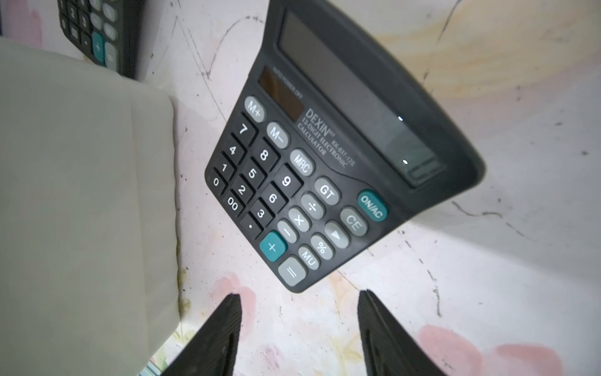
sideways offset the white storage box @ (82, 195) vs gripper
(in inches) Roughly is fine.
Should be 5 inches to the left.
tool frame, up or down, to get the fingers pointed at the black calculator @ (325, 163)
It's up in the gripper's frame.
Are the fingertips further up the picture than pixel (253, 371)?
Yes.
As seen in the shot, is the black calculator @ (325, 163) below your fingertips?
No.
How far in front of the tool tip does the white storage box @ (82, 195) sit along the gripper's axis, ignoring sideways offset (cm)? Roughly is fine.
The white storage box @ (82, 195): 5 centimeters.
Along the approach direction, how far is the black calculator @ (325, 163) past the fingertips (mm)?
Approximately 48 millimeters.
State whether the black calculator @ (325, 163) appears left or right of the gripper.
It's right for the black calculator @ (325, 163).
